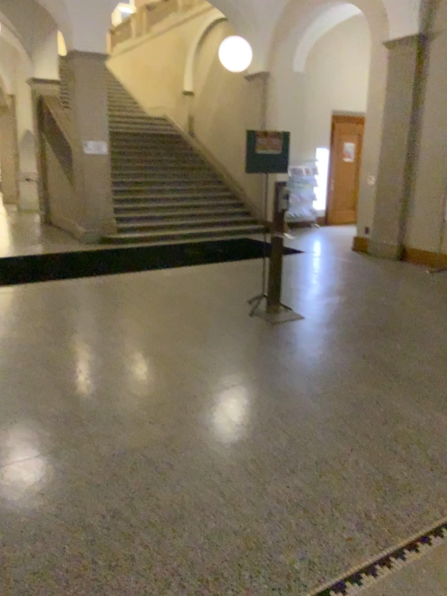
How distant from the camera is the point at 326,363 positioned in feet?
13.0

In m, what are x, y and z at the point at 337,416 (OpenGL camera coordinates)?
(0.72, -0.79, -3.12)

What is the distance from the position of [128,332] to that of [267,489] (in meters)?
2.51

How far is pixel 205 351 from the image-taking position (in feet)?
13.7

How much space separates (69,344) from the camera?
4.27m

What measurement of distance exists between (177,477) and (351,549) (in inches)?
35.1

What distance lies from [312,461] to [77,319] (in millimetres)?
3094

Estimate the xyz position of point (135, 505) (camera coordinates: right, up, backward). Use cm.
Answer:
(-40, -98, -228)

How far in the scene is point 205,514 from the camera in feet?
7.31

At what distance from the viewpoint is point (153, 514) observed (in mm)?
2223

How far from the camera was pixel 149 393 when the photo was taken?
3404 millimetres

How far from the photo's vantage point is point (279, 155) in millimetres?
4961

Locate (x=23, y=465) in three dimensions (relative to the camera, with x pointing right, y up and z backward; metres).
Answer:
(-1.03, -0.90, -2.56)

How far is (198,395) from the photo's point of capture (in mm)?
3381

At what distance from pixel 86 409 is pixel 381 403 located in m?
1.94

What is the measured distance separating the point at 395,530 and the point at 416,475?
47 centimetres

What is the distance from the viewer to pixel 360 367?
153 inches

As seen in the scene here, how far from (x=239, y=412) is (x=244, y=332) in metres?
1.51

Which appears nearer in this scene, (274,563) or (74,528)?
(274,563)
